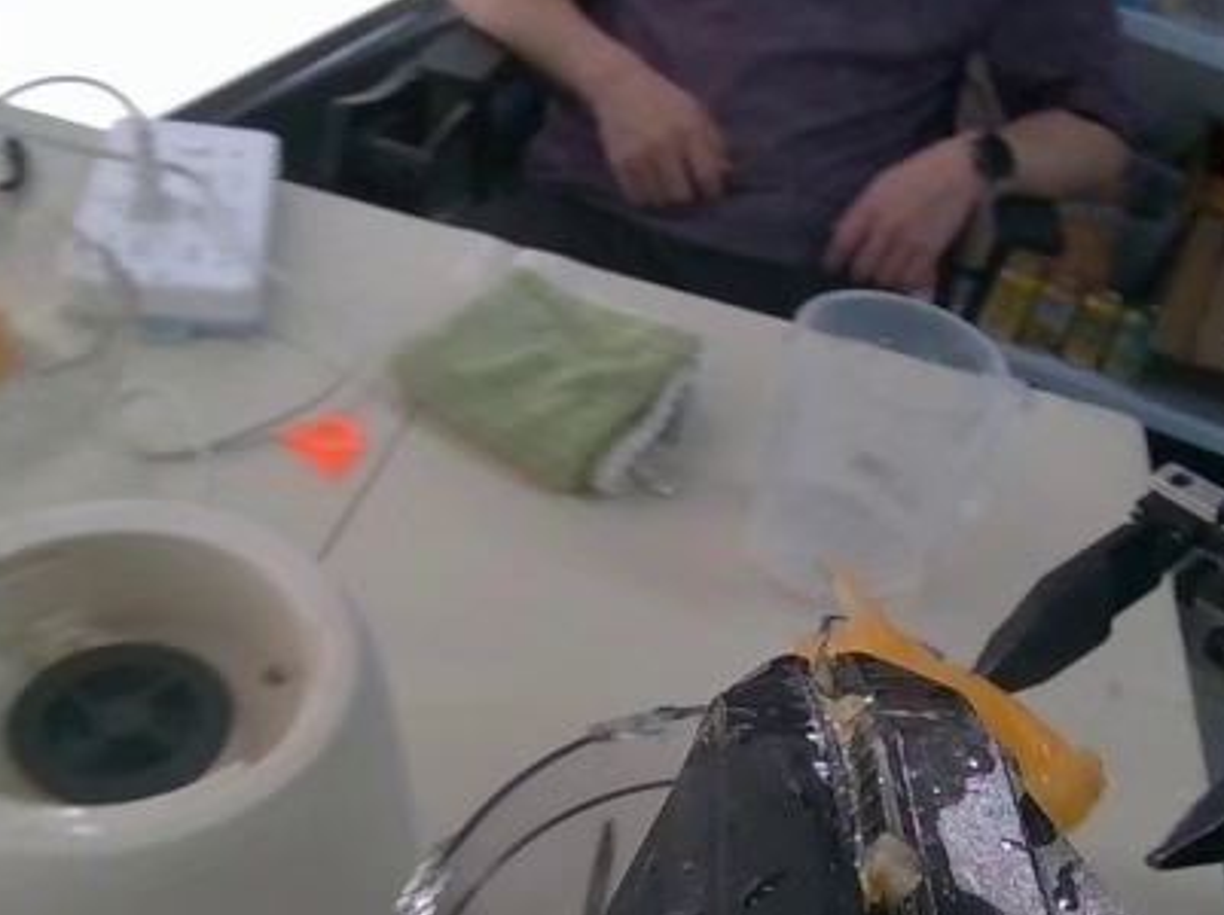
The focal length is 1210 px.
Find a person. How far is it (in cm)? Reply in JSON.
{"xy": [831, 19], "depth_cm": 103.0}
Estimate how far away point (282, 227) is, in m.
0.683
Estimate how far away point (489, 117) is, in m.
1.084
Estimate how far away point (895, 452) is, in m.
0.512
